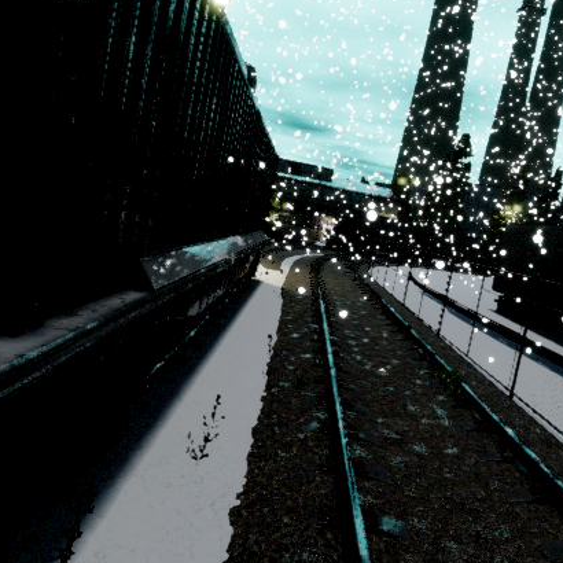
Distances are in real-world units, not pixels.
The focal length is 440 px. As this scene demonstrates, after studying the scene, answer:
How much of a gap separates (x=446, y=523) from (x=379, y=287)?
16.2 metres

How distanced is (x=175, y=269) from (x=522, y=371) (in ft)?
31.3

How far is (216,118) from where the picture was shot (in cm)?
511

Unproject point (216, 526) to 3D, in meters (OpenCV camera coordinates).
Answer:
(-0.44, 1.74, 3.33)

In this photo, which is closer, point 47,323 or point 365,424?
point 47,323

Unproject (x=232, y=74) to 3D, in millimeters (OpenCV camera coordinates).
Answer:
(-595, -2620, 5547)

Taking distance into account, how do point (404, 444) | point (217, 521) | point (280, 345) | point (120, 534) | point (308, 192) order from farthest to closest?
point (308, 192), point (280, 345), point (404, 444), point (217, 521), point (120, 534)

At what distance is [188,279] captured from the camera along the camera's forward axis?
14.5 ft

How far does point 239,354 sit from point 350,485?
364 centimetres

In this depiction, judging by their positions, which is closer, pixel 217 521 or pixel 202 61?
pixel 217 521

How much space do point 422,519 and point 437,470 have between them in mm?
905

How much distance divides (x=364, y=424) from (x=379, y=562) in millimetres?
2135

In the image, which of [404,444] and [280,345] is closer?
[404,444]

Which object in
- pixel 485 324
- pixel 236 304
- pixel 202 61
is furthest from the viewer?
pixel 485 324

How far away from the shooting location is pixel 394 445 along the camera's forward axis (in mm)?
4792

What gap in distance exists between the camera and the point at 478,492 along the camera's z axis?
4.10m

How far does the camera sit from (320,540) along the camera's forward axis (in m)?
3.21

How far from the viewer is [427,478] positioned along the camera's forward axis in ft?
13.9

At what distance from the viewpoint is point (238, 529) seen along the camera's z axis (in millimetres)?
3357

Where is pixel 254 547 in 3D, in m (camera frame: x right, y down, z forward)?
(-0.16, 1.81, 3.17)

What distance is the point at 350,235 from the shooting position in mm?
42448

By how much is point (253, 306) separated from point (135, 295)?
285 inches

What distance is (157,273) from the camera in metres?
3.71
